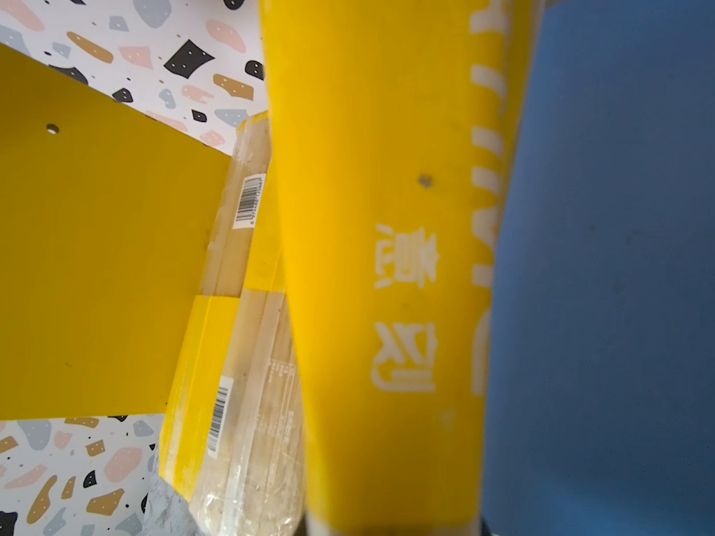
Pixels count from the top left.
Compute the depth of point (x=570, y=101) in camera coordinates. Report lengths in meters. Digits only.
0.131
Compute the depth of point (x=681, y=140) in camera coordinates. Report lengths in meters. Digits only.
0.103
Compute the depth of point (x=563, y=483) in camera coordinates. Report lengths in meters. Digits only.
0.106
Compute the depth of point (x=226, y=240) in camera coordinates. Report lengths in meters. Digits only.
0.271
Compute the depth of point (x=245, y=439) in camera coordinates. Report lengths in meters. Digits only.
0.185
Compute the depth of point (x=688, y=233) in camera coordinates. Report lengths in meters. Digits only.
0.097
